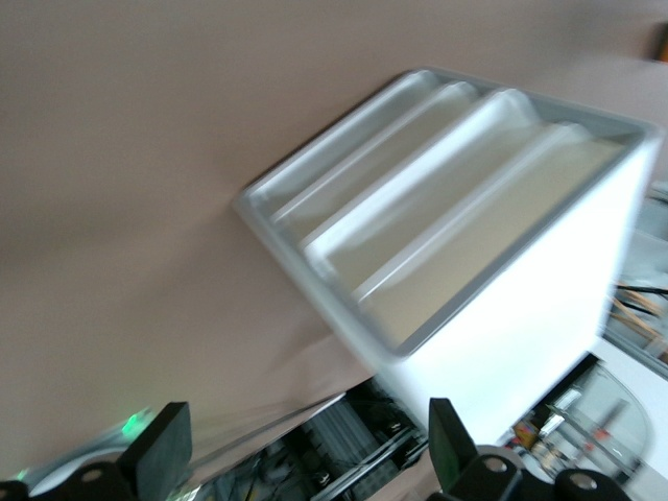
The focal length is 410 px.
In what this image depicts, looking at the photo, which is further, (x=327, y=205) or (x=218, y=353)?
(x=218, y=353)

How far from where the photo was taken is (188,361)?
0.544 m

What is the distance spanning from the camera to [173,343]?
51.5 centimetres

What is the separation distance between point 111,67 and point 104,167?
87 mm

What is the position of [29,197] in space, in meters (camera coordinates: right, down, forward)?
(-0.266, -0.050, 0.346)

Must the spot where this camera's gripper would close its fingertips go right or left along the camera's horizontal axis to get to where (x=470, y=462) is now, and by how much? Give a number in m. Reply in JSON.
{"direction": "right", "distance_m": 0.047}

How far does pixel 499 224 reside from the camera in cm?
32.8

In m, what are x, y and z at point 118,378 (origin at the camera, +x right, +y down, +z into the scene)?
(-0.269, 0.151, 0.493)

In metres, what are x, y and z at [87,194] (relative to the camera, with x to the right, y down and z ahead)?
(-0.231, -0.056, 0.371)

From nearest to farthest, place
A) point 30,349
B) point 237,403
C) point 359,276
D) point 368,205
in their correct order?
point 359,276 < point 368,205 < point 30,349 < point 237,403

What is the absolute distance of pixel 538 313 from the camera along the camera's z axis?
0.365 meters

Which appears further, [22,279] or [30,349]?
[30,349]

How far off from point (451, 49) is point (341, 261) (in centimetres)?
35.5

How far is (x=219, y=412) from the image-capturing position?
0.634 meters

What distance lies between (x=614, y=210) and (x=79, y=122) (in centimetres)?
46.2

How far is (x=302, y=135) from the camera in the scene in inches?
18.47

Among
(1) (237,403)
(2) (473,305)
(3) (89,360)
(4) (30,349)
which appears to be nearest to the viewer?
(2) (473,305)

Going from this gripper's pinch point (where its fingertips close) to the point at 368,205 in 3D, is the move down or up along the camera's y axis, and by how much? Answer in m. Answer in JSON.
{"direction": "up", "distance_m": 0.108}

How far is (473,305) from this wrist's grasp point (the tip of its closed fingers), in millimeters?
164

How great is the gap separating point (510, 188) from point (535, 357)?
193mm

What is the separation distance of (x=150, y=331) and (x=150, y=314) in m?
0.026

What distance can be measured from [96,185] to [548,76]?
69.6 cm

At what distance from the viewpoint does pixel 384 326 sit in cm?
30.0

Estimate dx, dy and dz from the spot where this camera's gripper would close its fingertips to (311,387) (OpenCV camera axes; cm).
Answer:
(-3.7, 18.3, 58.4)

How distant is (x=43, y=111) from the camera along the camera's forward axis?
32.2 cm

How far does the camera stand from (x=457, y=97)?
440mm

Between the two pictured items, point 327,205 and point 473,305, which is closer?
point 473,305
